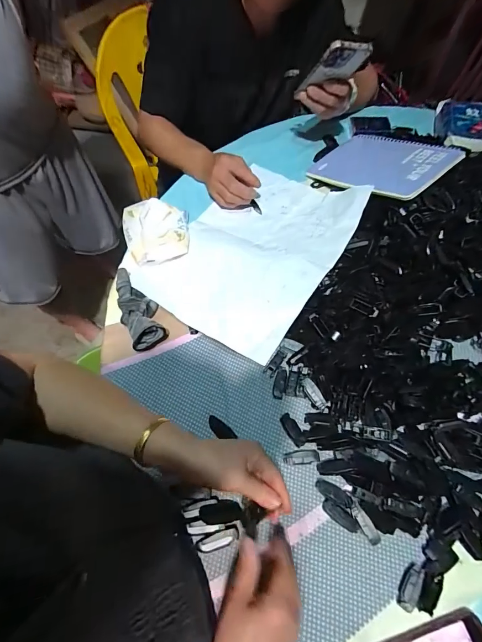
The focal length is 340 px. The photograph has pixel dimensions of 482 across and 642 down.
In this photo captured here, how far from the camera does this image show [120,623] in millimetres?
235

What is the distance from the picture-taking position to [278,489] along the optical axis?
360 millimetres

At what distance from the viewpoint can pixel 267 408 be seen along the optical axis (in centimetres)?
51.4

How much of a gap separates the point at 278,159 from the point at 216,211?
232mm

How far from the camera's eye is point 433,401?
19.30 inches

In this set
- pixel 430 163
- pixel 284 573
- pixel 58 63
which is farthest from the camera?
pixel 58 63

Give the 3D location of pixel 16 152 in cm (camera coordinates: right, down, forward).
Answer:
(-46.7, -35.1, 69.9)

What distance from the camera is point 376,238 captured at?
592 mm

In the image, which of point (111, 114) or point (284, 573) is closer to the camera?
point (284, 573)

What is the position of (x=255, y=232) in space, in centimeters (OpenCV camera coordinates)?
(2.7, -17.2, 65.6)

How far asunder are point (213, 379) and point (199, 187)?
0.471 meters

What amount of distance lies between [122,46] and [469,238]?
1411mm

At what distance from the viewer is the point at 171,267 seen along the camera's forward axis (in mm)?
629

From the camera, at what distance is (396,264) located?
1.826 ft

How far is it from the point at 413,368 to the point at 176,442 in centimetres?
35.2

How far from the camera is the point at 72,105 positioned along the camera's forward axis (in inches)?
89.26

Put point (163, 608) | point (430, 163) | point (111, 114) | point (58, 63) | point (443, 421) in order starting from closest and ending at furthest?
point (163, 608) < point (443, 421) < point (430, 163) < point (111, 114) < point (58, 63)

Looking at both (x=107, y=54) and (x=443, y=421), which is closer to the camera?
(x=443, y=421)

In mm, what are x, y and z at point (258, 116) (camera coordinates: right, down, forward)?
(56, -653, 1077)

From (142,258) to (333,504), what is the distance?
1.603 feet

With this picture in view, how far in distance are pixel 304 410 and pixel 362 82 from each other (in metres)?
0.874

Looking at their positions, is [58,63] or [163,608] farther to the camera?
[58,63]

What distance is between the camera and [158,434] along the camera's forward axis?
1.152 ft
